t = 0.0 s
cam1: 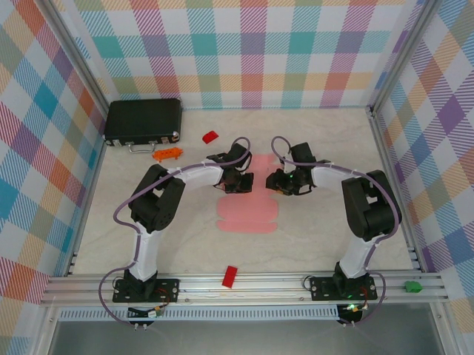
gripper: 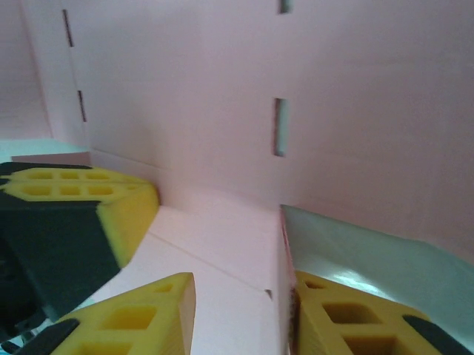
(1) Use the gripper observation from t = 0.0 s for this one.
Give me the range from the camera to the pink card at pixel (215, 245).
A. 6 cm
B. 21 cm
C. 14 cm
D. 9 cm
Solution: C
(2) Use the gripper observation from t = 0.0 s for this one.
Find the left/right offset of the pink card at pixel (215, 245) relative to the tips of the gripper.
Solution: left 1 cm
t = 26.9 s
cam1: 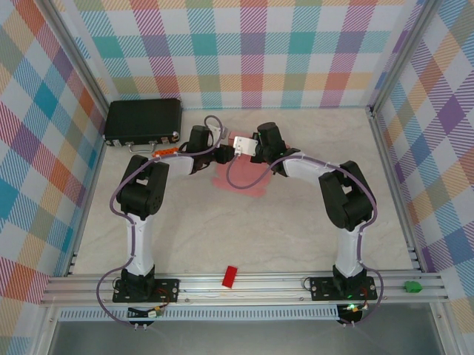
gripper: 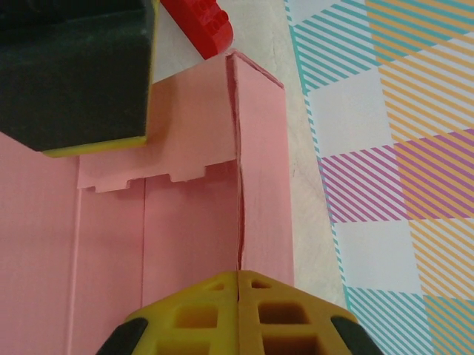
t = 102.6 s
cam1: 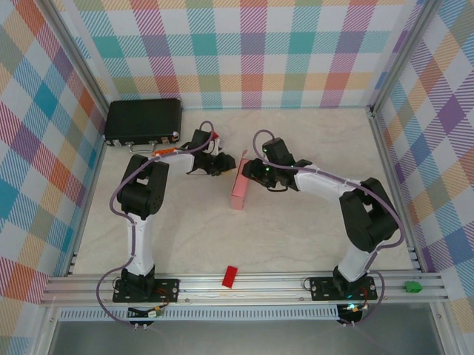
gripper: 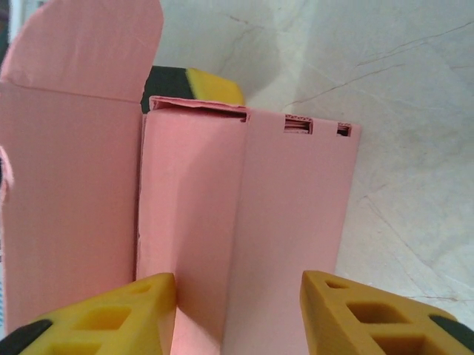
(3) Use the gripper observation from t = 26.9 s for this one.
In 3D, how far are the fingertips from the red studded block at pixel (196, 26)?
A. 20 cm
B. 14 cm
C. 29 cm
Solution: A
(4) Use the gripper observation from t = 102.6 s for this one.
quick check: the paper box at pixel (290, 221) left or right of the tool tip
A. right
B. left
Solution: A
